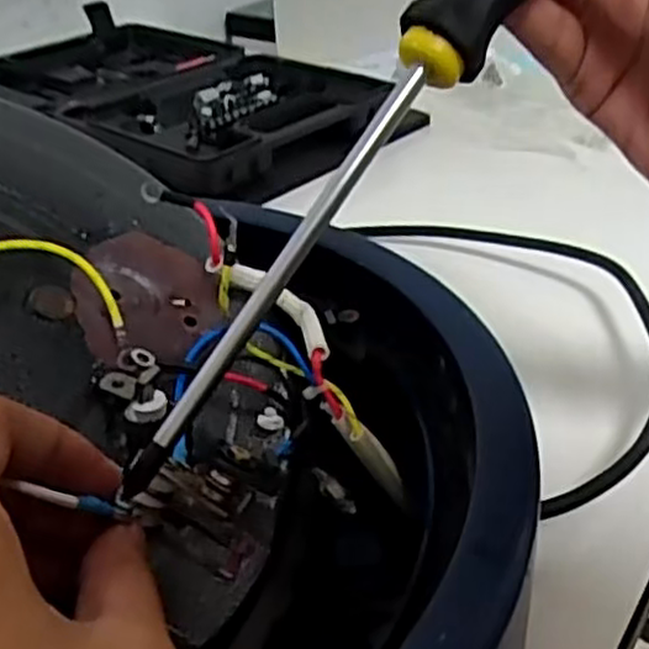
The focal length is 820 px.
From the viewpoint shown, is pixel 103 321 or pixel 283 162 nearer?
pixel 103 321

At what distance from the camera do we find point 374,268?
1.009 ft

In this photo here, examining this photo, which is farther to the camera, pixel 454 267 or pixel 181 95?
pixel 181 95

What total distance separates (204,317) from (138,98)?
42.3 centimetres

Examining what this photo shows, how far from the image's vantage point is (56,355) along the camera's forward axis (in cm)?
24.5

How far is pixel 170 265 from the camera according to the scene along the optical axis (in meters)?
0.29

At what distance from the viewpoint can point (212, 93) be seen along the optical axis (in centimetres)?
67.3

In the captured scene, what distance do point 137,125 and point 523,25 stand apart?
0.46 m

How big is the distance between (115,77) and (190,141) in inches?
8.34

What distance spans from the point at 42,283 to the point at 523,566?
0.17 metres

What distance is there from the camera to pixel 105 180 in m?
0.31

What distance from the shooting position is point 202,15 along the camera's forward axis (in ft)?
3.32

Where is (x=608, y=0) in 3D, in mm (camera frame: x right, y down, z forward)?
(86, -97, 247)

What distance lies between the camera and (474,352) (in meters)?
0.26

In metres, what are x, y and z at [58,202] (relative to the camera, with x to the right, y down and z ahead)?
(-0.089, -0.041, 0.289)

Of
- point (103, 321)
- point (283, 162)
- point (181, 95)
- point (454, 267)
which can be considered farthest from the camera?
point (181, 95)

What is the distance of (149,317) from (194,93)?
447 millimetres

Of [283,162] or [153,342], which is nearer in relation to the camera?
[153,342]

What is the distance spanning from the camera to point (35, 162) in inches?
11.75

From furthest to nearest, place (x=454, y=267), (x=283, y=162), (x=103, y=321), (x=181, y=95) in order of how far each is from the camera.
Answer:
(x=181, y=95), (x=283, y=162), (x=454, y=267), (x=103, y=321)

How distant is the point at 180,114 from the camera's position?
65.2 cm

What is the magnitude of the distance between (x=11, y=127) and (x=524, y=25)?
0.601 feet

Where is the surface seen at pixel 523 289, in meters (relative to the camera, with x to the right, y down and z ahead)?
(0.116, -0.020, 0.471)
